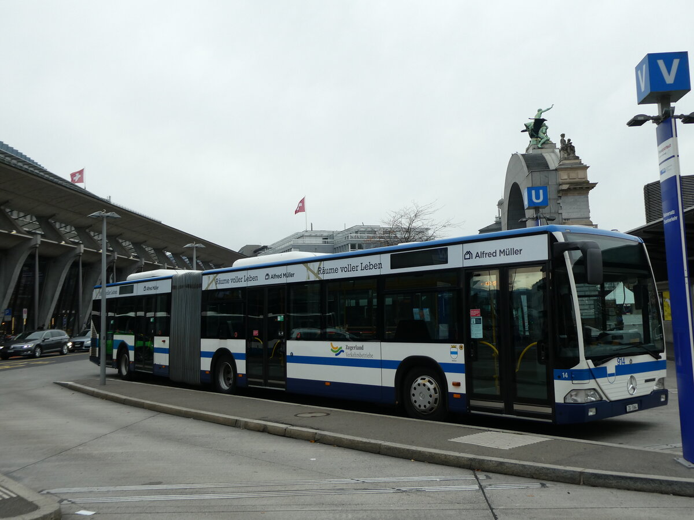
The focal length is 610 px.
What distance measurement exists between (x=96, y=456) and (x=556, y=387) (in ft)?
21.7

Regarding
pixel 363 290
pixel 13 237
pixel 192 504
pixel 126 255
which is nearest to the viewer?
pixel 192 504

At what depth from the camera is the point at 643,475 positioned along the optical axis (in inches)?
250

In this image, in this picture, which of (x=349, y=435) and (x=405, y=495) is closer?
(x=405, y=495)

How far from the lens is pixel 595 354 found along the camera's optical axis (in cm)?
846

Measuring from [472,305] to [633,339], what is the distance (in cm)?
238

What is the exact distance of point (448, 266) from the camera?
10203mm

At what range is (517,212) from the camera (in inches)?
1806

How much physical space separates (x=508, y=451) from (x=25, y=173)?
44175mm

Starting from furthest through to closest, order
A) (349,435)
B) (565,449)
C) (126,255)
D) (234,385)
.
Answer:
(126,255)
(234,385)
(349,435)
(565,449)

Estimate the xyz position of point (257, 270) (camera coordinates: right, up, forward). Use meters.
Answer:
(-2.14, -0.24, 14.61)

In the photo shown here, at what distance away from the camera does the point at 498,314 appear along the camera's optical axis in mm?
9305

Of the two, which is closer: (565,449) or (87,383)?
(565,449)

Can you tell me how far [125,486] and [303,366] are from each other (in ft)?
19.7

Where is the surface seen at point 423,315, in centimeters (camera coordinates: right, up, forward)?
(131, -95, 1050)

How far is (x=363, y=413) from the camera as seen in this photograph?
36.7 feet

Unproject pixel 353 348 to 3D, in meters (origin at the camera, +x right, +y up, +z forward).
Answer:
(0.12, -1.69, 11.70)

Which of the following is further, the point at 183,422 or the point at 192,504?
the point at 183,422

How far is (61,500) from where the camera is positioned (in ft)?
21.4

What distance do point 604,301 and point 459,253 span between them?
7.74ft

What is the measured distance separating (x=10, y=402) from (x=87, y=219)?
44607 mm

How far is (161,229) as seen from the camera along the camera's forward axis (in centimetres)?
6675

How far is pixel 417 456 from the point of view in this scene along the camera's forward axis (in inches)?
312
